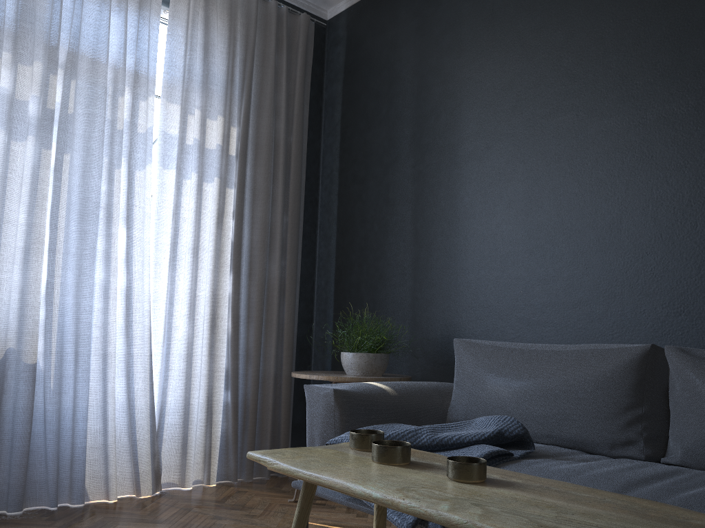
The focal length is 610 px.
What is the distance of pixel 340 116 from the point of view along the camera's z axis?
3940mm

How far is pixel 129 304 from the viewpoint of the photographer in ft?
9.55

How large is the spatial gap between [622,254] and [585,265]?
0.16 metres

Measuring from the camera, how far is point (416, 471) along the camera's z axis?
3.35 feet

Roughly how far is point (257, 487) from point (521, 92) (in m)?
2.37

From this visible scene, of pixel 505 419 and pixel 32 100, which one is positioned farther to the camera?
pixel 32 100

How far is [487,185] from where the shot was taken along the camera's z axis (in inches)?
117

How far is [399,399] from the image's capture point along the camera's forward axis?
248cm

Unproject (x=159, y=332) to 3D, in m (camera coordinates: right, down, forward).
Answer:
(-0.97, 0.30, 3.07)

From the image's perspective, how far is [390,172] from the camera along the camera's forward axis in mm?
3519

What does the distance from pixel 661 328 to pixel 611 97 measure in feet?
3.21

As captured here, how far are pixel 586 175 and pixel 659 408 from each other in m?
1.04

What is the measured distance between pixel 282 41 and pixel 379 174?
1.00 m

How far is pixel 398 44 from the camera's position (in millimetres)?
3579

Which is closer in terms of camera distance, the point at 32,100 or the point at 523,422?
the point at 523,422

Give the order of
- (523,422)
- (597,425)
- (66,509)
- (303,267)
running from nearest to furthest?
(597,425) → (523,422) → (66,509) → (303,267)

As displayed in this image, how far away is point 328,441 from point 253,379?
1.32 meters

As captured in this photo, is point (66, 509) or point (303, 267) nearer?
point (66, 509)

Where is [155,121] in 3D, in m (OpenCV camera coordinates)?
(-1.14, -0.89, 3.54)

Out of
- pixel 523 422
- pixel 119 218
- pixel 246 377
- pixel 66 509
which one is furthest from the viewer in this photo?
pixel 246 377

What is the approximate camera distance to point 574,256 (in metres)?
2.59

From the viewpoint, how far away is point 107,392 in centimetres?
281

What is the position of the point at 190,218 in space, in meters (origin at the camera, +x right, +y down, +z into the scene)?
(-0.86, -0.29, 3.23)
